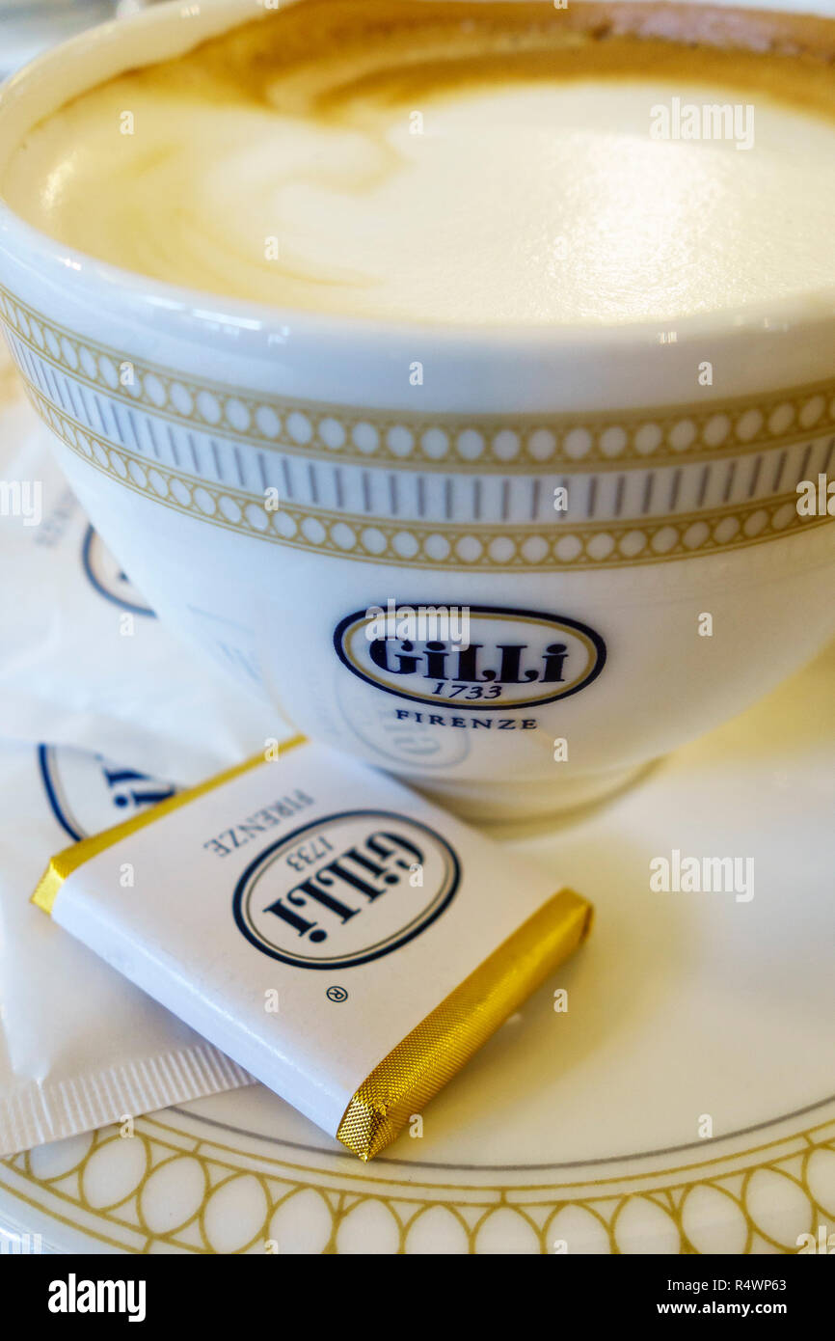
The actual length of the white chocolate wrapper seen at (319,931) is close to 3.9 centimeters.
As the crow flies, the white chocolate wrapper seen at (319,931) to the cup base seen at (525,795) is 2.5 centimeters.
The estimated width of the white chocolate wrapper seen at (319,931) is 2.7 centimeters.
Seen from the camera, the white chocolate wrapper seen at (319,931) lies at a depth of 12.0 centimeters.
